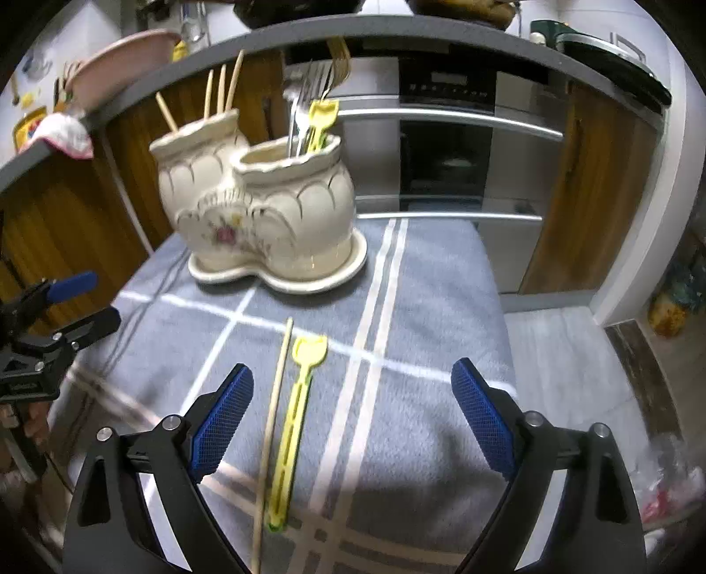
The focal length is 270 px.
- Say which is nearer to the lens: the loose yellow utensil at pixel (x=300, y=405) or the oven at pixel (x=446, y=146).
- The loose yellow utensil.
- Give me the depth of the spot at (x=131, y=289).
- 10.3in.
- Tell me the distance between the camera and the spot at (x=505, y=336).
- 7.4in.
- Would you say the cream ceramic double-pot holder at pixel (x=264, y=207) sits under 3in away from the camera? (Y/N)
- N.
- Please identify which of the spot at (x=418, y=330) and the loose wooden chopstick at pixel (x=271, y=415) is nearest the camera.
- The loose wooden chopstick at pixel (x=271, y=415).
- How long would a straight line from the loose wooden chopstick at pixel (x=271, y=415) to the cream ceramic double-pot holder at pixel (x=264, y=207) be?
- 5.2in.
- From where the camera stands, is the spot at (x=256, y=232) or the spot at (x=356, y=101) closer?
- The spot at (x=256, y=232).
